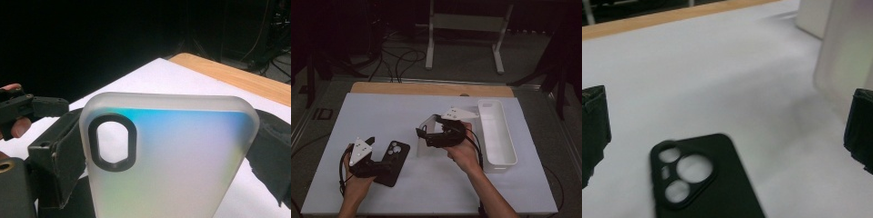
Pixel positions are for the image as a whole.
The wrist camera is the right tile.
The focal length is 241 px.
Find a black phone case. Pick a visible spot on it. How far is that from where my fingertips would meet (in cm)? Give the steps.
Where the fingertips would meet: pixel (725, 103), depth ≈ 11.4 cm
Black phone case: pixel (703, 187), depth ≈ 18.5 cm
Forward = object depth - fingertip depth = 18.5 - 11.4 = 7.1 cm
Right of the fingertips ≈ -1.1 cm
Down from the fingertips ≈ 7.0 cm
Total distance = √(forward² + right² + down²) = √(7.1² + (-1.1)² + 7.0²) = 10.0 cm
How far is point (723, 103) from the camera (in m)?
0.279
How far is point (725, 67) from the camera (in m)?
0.337
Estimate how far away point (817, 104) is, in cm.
28.5
